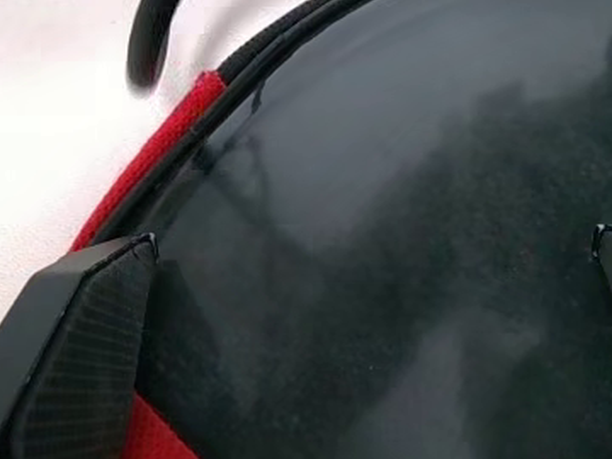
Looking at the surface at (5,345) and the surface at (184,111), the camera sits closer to the surface at (5,345).
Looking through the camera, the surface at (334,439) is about 9 cm away.
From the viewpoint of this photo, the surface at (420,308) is 10 cm away.
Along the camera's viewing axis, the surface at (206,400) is 9 cm out.
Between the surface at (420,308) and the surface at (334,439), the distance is 2 cm.
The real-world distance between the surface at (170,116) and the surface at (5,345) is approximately 5 cm.
